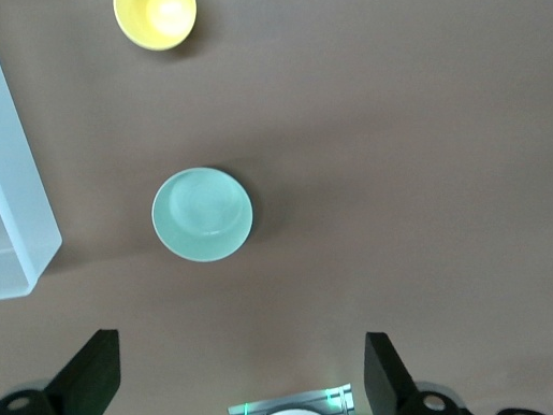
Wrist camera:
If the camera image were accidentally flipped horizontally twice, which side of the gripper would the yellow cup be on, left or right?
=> Left
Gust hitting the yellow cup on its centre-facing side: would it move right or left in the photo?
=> Left
